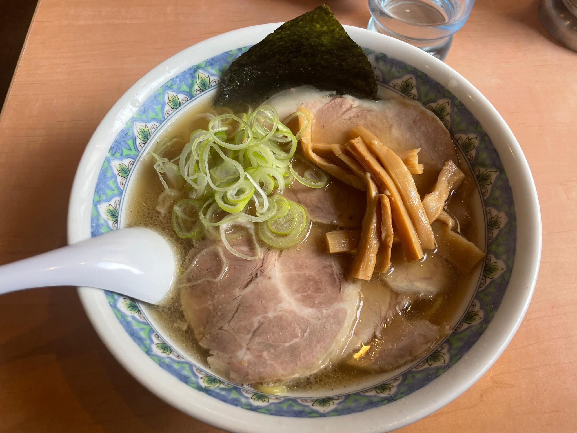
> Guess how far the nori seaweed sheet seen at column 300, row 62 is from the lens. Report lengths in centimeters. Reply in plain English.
From where the picture was taken, the nori seaweed sheet seen at column 300, row 62 is about 21.8 centimeters away.
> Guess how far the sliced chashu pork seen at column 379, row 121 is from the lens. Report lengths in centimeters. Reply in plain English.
The depth of the sliced chashu pork seen at column 379, row 121 is 21.8 centimeters.
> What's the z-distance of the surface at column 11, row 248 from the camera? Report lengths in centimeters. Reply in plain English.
The estimated depth of the surface at column 11, row 248 from the camera is 20.5 centimeters.
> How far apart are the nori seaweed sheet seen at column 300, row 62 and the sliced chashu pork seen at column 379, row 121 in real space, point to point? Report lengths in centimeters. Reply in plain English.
Going straight from the nori seaweed sheet seen at column 300, row 62 to the sliced chashu pork seen at column 379, row 121 covers 4.7 centimeters.
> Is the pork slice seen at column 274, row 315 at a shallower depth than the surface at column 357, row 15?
yep
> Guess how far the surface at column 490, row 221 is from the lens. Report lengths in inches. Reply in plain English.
The camera is separated from the surface at column 490, row 221 by 7.5 inches.
